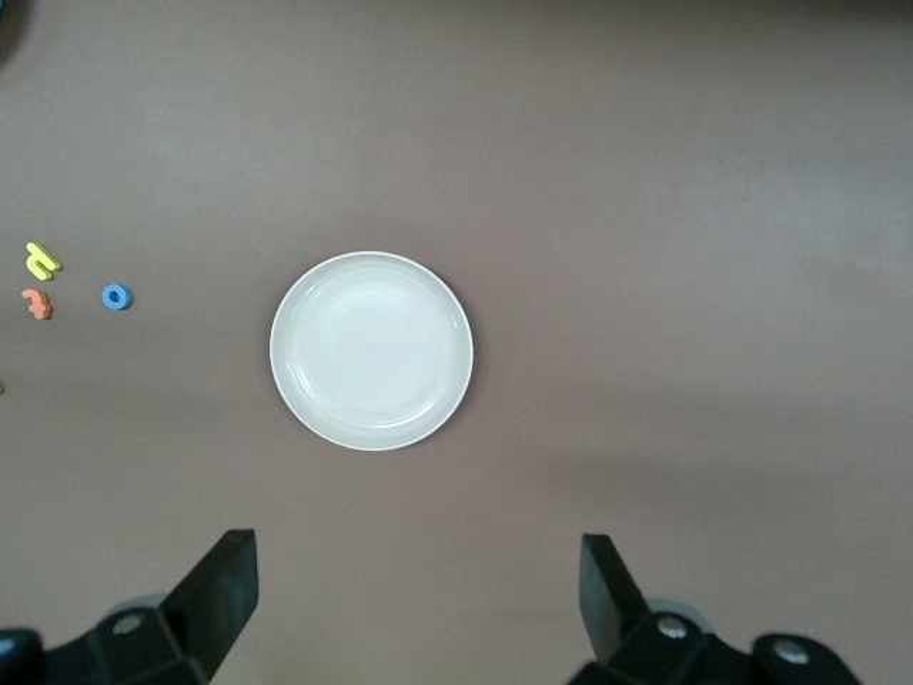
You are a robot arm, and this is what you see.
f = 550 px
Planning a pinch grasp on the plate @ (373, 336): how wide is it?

19.9 centimetres

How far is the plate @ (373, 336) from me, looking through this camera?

55.3 centimetres

